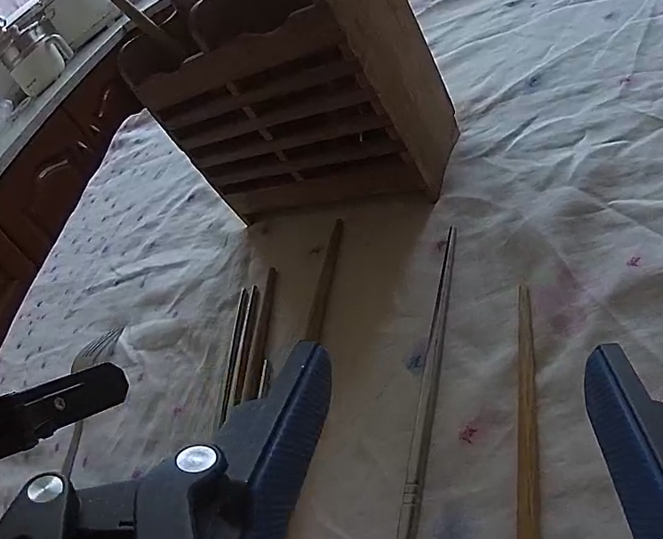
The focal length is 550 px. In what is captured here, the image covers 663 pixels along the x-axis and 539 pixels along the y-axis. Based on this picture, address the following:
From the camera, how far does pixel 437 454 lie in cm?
18.6

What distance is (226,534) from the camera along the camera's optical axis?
75 mm

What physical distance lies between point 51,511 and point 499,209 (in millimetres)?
221

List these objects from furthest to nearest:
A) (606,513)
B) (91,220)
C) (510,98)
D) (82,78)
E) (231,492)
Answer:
(82,78) > (91,220) > (510,98) > (606,513) > (231,492)

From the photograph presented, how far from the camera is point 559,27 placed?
1.037ft

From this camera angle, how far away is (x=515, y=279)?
21.4 centimetres

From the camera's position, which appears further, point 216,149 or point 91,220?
point 91,220

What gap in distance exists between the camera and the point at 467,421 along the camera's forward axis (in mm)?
188

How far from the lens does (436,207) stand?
0.269m

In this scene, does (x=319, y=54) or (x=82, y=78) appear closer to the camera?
(x=319, y=54)

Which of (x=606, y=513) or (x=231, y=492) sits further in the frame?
(x=606, y=513)

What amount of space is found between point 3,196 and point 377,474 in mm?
1197

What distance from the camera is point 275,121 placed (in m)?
0.270

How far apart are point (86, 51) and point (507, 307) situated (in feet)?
5.476

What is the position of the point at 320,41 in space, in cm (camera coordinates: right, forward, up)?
(-0.8, 22.0, 9.6)

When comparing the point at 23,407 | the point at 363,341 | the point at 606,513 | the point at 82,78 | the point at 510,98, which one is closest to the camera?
the point at 606,513

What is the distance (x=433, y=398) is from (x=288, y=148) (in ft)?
0.499

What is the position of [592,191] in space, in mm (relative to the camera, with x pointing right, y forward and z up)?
(113, 218, 33)

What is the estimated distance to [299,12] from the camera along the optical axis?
0.695 feet

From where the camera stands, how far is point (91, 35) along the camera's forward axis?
1677 mm

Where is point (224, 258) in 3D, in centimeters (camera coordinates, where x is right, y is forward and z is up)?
(-6.8, 34.3, 0.6)

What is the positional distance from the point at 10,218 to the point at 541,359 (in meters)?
1.226

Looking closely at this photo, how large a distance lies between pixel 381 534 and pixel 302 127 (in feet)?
0.621
